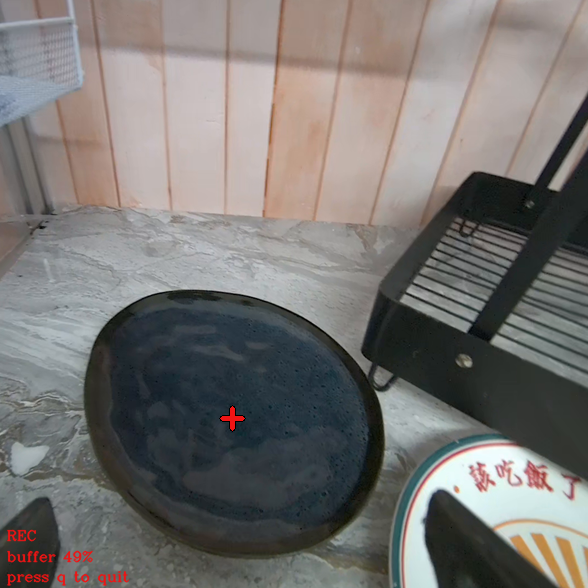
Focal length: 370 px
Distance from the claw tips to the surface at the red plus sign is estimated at 13.4 cm.
